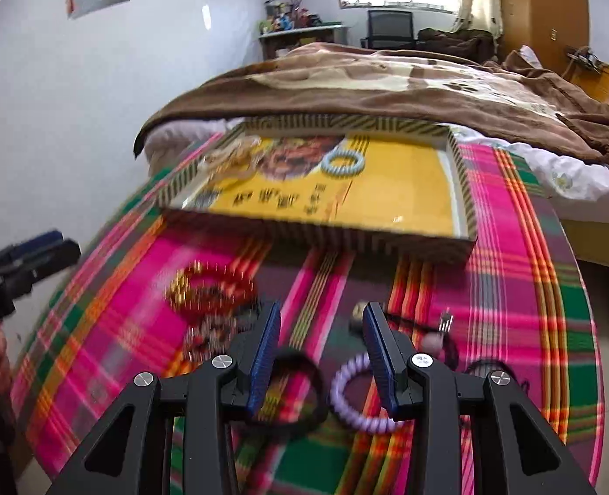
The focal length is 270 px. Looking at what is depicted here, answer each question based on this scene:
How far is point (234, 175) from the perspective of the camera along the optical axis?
0.314 m

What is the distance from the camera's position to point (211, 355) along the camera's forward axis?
0.170 meters

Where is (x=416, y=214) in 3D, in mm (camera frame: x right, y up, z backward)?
(108, 32, -243)

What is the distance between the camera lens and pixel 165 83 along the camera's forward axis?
124.4cm

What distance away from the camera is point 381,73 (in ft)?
2.704

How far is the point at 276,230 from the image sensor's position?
0.757 feet

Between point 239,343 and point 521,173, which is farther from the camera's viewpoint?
point 521,173

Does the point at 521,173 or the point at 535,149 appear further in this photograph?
the point at 535,149

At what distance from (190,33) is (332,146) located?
1755mm

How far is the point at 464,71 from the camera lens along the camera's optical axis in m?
1.010

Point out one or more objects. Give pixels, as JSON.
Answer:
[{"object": "black ring", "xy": [295, 394]}, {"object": "lilac coil bracelet", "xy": [360, 399]}]

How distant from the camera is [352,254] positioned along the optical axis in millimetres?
224

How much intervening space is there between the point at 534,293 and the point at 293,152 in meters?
0.333

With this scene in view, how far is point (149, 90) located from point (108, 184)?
58.8 cm

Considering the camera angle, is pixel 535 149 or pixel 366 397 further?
pixel 535 149

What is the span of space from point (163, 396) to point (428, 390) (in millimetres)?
78

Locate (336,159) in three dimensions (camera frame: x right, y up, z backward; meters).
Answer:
(0.040, 0.112, -0.326)

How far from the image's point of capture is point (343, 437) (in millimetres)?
128
